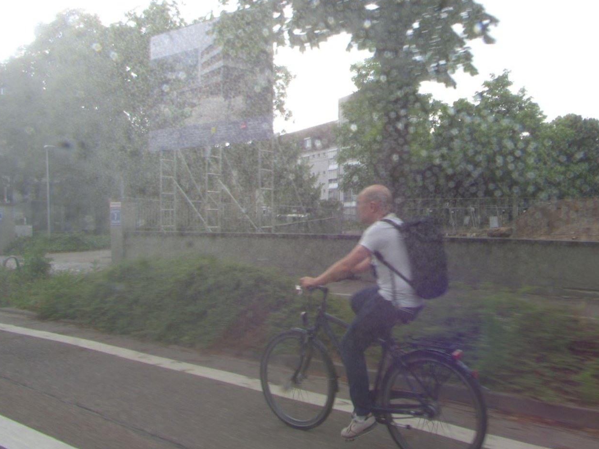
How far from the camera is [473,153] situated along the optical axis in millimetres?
33190

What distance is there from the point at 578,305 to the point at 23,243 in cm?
1992

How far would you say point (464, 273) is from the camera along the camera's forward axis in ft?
8.81

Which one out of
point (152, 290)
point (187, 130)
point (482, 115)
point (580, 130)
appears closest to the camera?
point (152, 290)

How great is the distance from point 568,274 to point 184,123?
37.0 ft

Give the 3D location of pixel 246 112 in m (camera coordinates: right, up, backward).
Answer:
(-1.41, 2.96, -13.15)

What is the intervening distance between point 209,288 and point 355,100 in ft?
10.6

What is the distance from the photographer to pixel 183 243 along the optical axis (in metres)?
13.8

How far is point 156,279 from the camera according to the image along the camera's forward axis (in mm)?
7576

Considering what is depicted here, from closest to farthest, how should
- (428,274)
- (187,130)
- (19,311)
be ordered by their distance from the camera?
(428,274)
(19,311)
(187,130)

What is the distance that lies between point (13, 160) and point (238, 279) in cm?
3508

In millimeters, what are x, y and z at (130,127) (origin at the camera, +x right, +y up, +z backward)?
(-8943, 5008, -26544)

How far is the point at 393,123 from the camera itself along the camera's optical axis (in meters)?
5.46

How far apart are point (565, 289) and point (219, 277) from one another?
19.3ft

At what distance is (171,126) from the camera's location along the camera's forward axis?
1498 centimetres

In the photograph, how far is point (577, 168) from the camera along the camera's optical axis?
57761mm

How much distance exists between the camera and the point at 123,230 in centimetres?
1538

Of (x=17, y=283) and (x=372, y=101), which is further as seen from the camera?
(x=17, y=283)

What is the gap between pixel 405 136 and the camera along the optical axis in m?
5.44

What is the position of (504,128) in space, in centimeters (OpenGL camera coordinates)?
(1397, 631, -3063)

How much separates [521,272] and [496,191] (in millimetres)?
46112

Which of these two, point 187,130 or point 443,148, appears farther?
point 443,148

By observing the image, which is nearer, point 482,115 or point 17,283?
point 17,283
